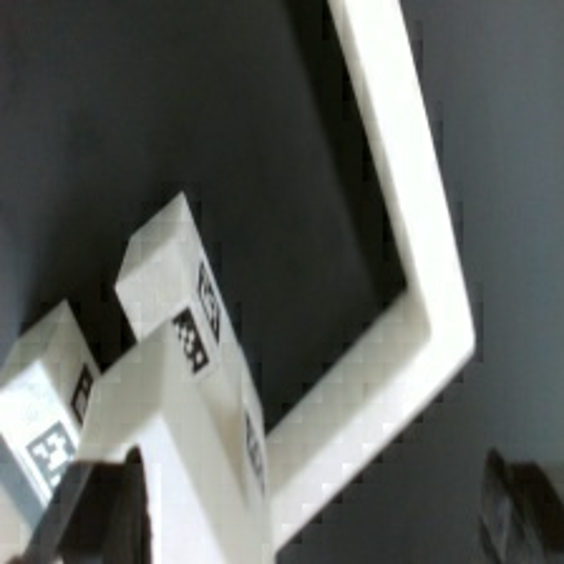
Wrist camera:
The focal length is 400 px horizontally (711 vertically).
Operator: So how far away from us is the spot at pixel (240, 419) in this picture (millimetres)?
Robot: 197
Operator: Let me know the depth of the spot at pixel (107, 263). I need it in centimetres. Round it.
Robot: 20
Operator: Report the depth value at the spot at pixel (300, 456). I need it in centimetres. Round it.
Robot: 22
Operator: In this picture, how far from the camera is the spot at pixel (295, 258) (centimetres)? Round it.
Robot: 22
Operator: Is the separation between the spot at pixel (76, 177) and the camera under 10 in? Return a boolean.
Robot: True
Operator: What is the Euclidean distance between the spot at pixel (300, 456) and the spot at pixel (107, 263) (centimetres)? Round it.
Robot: 12
